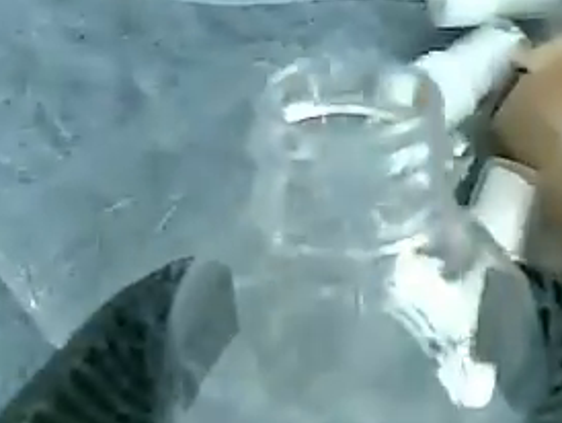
Going by depth from the camera, is the spot at pixel (5, 399) the nearer one relative to the spot at pixel (48, 417)?
Options: Yes | No
No
Distance of the spot at pixel (87, 118) from the lens?
Options: 7.7 inches | 10.7 inches
10.7 inches
Tell me the distance from the camera to the spot at pixel (472, 118).
Options: 62.5 inches | 19.3 inches | 10.7 inches | 34.7 inches
10.7 inches
Tell me the distance from the viewpoint to the spot at pixel (179, 85).
Options: 10.9 inches | 3.0 inches | 5.7 inches | 1.6 inches
10.9 inches
Depth of the spot at pixel (218, 155) from the viewer?
Options: 6.4 inches | 10.7 inches
10.7 inches
At what distance from the camera does the spot at pixel (185, 243) appear?
Options: 10.4 inches | 22.7 inches | 4.8 inches
10.4 inches
